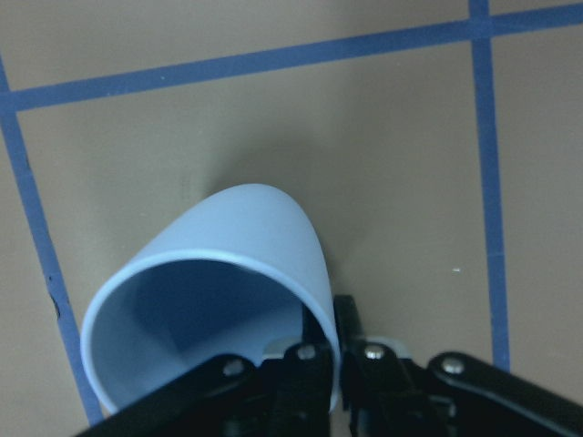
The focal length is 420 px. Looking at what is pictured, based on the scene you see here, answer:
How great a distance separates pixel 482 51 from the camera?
8.14 inches

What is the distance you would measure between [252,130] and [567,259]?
0.178 m

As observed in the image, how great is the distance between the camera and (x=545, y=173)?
0.215 m

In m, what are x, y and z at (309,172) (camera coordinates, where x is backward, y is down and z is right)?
(-0.211, -0.023, 0.007)

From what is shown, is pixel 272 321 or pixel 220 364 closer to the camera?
pixel 220 364

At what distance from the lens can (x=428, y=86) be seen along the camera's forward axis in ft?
0.684

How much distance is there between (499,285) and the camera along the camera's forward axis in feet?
0.732

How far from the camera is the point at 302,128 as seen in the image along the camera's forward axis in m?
0.209

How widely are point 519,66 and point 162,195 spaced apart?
0.189 m

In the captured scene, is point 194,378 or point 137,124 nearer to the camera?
point 194,378

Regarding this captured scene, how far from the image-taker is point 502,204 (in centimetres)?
21.7

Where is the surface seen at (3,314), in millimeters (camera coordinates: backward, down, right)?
(-221, 51, -154)

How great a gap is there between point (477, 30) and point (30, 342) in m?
0.281

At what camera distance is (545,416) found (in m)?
0.091

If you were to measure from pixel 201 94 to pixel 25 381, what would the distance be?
0.597ft

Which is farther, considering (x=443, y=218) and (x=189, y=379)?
(x=443, y=218)

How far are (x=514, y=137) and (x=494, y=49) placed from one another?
0.147 feet

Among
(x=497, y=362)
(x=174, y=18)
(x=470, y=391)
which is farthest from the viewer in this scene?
(x=497, y=362)

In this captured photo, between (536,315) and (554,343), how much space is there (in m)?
0.020

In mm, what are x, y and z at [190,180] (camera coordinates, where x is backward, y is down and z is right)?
(-211, -19, -52)

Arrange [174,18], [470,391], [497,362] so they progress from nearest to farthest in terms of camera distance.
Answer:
[470,391]
[174,18]
[497,362]

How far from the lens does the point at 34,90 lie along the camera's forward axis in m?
0.207

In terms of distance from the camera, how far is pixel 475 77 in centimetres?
20.9
